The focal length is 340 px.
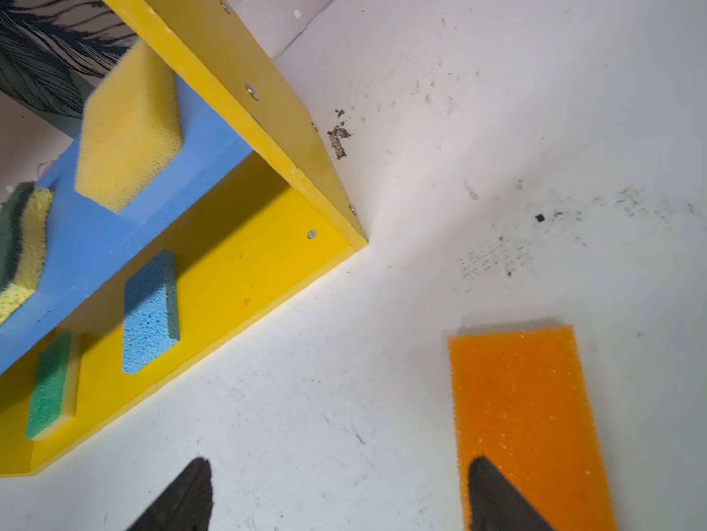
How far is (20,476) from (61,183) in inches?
13.91

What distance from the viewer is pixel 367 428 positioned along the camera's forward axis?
0.244 m

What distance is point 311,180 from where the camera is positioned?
0.230 metres

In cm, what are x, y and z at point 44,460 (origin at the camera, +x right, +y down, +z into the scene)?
(-38.0, 22.3, 39.9)

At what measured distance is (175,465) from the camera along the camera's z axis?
0.313 metres

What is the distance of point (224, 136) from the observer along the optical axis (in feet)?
0.646

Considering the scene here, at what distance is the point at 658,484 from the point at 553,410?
52 millimetres

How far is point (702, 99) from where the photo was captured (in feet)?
0.736

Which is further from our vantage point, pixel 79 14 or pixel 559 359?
pixel 79 14

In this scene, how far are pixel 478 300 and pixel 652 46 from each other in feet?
0.662

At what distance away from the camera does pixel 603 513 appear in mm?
160

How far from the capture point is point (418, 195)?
29.7 cm

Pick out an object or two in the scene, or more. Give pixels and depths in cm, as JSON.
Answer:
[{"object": "orange sponge", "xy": [520, 401], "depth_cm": 19.1}]

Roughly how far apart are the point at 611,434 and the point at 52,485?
564mm

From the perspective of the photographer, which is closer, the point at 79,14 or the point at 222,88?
the point at 222,88

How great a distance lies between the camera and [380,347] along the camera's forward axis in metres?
0.262

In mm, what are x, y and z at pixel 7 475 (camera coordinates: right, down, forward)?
(-417, 235, 388)

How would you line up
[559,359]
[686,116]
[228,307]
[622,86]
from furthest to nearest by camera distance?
[228,307], [622,86], [686,116], [559,359]
